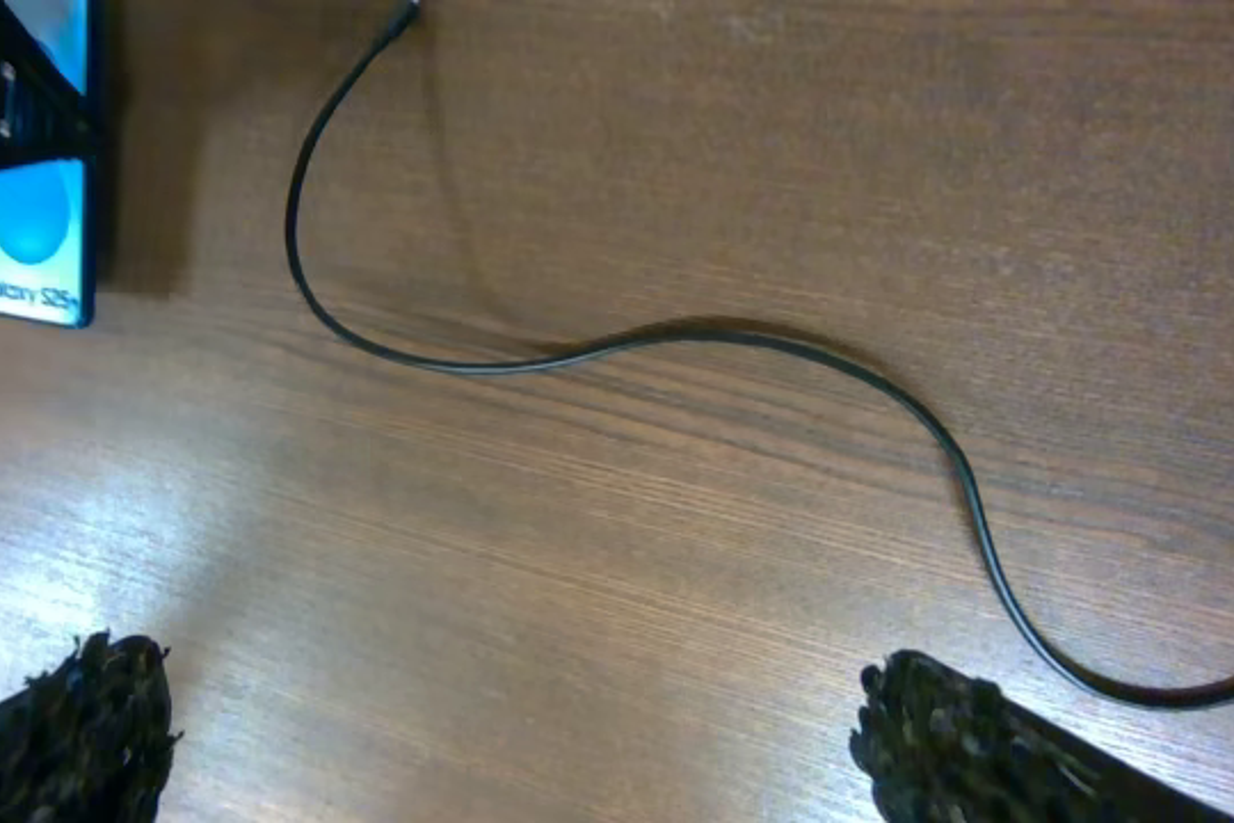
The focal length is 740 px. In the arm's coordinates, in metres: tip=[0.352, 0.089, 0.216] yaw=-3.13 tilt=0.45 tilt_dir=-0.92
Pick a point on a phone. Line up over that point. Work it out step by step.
Phone: at (35, 275)
Going straight down, the gripper lands at: (679, 455)
Gap right in the image ≈ -0.304 m
Gap up in the image ≈ 0.080 m
Image right, in the arm's axes = (cos(yaw), sin(yaw)) = (cos(-3.13), sin(-3.13)) = (-1.000, -0.012)
Image up, in the arm's axes = (-sin(yaw), cos(yaw)) = (0.012, -1.000)
Move = gap right × image right + gap up × image up = -0.304 × (-1.000, -0.012) + 0.080 × (0.012, -1.000) = (0.305, -0.076) m
New position = tip + move = (0.352, 0.089) + (0.305, -0.076) = (0.657, 0.013) m
Length of the move = √(0.305² + (-0.076)²) = 0.314 m
Lined up before moving (within 0.02 m)? 0.314 ≥ 0.02, so no
